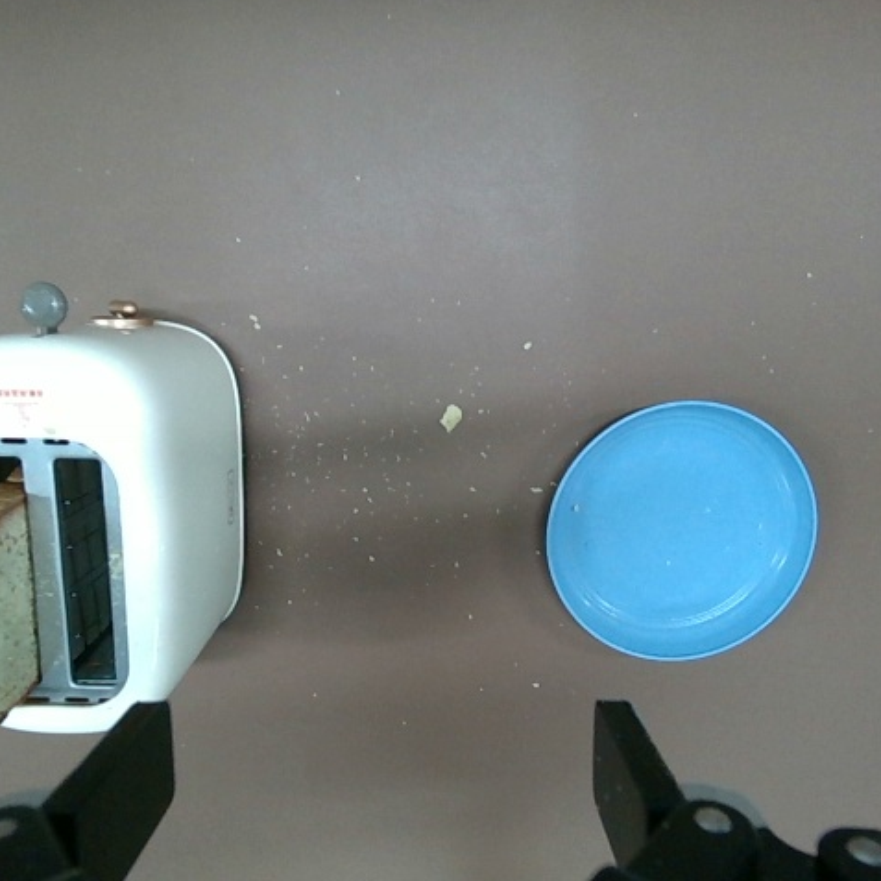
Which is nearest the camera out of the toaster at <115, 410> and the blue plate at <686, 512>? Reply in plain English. Of the toaster at <115, 410> and the blue plate at <686, 512>, the shallower in depth is the toaster.
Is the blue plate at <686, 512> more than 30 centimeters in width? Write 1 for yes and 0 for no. 0
